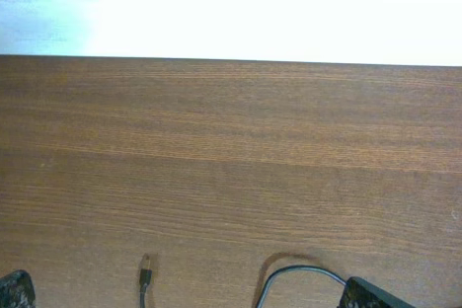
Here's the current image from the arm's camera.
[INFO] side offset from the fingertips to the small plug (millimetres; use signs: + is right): -60
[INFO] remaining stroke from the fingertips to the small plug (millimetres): 242
